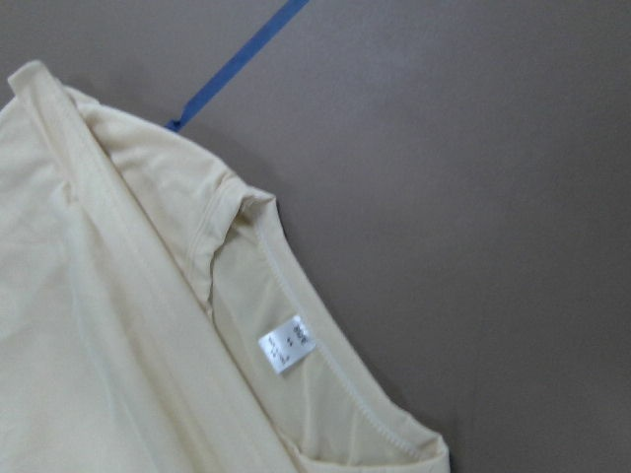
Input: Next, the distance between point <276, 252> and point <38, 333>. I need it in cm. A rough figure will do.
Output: 18 centimeters.
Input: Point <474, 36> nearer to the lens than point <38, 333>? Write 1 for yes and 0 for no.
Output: 1
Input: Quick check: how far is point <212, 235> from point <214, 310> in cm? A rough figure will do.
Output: 4 centimeters.
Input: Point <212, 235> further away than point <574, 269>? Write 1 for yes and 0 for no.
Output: 1
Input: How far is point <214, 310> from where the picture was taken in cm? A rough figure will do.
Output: 26 centimeters.
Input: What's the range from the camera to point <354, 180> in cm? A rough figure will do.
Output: 25 centimeters.
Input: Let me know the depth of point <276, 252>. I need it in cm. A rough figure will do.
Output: 25 centimeters.
